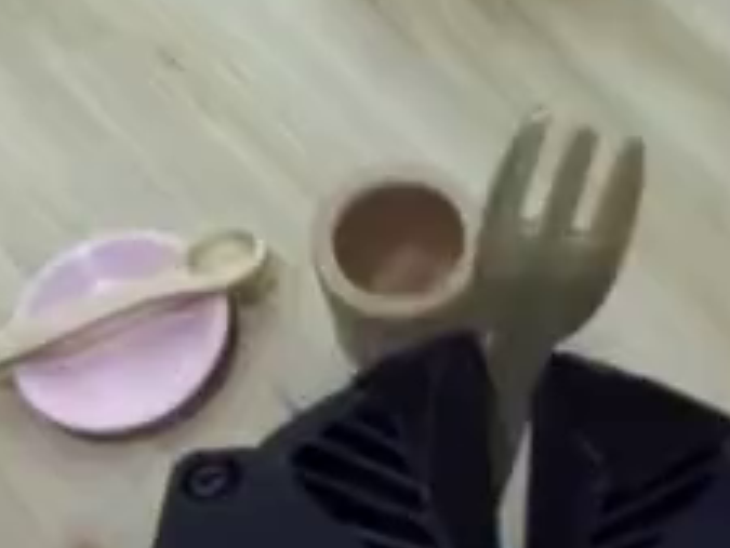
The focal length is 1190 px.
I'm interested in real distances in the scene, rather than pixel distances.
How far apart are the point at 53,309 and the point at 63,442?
0.051m

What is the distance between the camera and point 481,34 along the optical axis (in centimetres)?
50.1

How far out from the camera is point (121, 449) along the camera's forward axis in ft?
1.421

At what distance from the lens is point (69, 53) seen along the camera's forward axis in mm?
520

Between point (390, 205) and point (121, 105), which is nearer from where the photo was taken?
point (390, 205)

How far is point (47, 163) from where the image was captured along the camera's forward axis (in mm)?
495

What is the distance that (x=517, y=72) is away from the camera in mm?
490

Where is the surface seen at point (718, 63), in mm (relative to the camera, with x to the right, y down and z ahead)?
(147, -88, 482)

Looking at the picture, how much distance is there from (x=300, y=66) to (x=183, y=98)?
50 millimetres

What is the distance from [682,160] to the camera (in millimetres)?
463

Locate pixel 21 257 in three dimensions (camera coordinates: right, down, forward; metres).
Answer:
(-0.131, -0.006, 0.475)

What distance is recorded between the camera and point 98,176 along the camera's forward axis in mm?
489

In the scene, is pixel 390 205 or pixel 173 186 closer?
pixel 390 205

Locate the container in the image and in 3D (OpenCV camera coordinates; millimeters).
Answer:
(397,248), at (12, -9, 420)

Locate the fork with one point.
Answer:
(553, 248)

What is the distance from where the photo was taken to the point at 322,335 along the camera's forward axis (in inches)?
17.51

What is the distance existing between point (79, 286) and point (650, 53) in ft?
0.810

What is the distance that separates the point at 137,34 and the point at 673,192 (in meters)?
0.237
